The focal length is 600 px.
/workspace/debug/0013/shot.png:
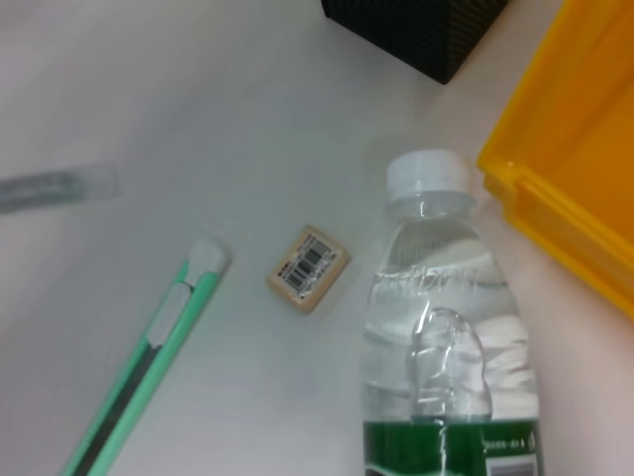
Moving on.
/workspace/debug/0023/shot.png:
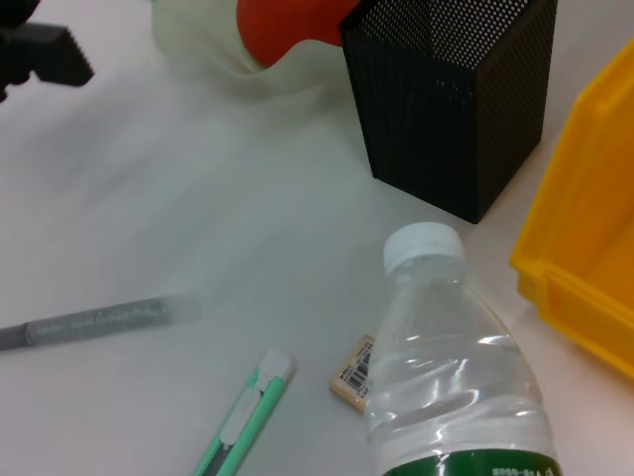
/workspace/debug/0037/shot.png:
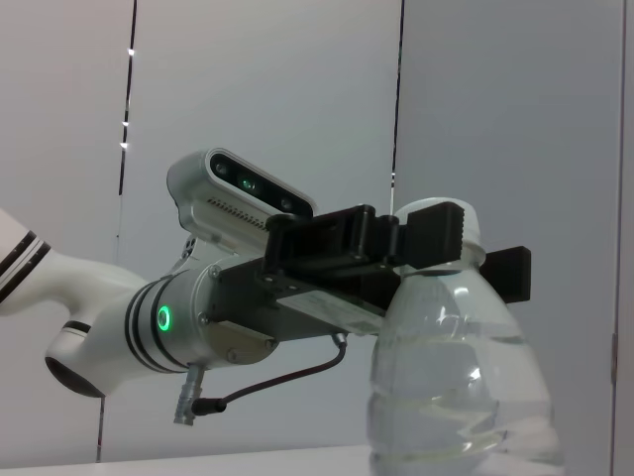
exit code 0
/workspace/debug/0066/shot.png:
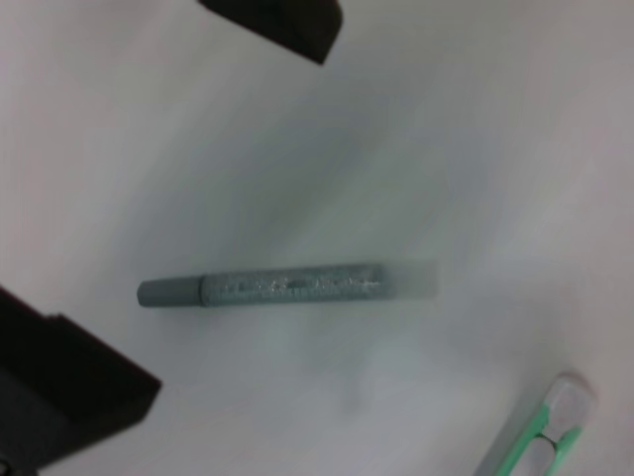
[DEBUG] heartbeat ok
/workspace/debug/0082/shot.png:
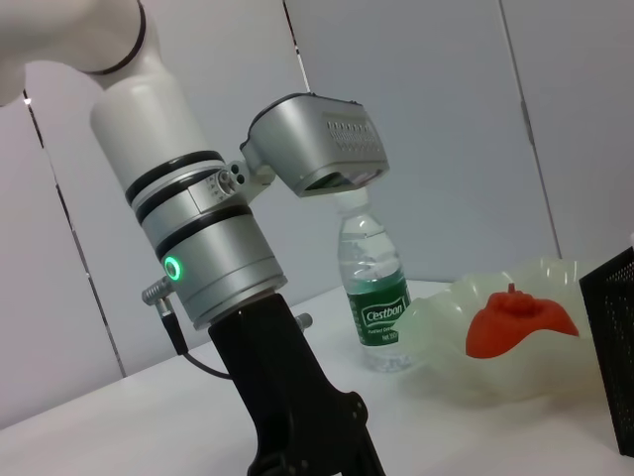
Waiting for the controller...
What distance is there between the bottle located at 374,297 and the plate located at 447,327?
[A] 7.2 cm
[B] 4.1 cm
[A] 7.2 cm
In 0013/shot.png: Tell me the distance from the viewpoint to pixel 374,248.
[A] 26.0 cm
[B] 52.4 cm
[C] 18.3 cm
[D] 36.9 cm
[A] 26.0 cm
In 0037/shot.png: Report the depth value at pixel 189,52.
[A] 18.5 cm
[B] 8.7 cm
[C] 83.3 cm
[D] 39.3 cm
[C] 83.3 cm
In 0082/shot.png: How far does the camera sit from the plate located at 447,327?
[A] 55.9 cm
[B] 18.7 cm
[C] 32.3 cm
[A] 55.9 cm
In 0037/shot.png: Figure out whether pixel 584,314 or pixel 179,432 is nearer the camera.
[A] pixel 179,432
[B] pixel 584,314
[B] pixel 584,314
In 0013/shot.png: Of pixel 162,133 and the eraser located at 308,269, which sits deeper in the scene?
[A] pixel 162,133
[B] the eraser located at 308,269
[A] pixel 162,133
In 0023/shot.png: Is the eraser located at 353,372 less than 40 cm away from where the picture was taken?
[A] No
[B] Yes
[B] Yes
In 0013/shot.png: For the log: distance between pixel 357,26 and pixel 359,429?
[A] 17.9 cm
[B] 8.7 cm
[A] 17.9 cm
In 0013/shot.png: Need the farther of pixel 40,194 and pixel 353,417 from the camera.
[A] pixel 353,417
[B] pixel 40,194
[B] pixel 40,194
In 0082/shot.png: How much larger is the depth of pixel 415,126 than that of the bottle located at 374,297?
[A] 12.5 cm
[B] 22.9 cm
[B] 22.9 cm
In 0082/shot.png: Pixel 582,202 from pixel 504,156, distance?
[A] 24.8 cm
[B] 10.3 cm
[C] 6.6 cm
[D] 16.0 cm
[B] 10.3 cm
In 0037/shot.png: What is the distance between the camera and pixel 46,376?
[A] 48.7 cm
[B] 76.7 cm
[B] 76.7 cm
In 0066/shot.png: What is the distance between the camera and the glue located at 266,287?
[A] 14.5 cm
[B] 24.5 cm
[B] 24.5 cm
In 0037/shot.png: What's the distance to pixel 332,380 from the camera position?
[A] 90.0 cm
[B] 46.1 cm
[A] 90.0 cm
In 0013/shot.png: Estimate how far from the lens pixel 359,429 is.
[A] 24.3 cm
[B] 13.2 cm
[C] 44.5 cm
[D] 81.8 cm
[A] 24.3 cm
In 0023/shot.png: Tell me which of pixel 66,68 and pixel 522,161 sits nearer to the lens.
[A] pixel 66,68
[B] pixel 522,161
[A] pixel 66,68
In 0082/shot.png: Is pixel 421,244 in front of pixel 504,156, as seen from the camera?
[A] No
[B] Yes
[A] No
